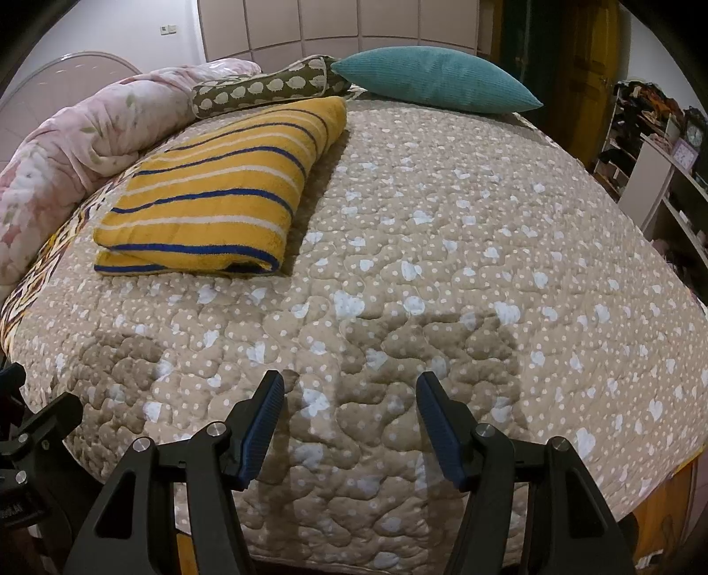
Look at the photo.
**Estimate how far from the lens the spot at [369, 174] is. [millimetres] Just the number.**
241

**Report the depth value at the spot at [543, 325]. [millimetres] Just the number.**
136

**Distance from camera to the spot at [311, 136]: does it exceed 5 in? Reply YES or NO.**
YES

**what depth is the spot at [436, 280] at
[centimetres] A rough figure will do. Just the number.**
16

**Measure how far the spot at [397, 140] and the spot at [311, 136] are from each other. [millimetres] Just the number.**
158

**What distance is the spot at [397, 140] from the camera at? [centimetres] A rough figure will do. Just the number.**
31

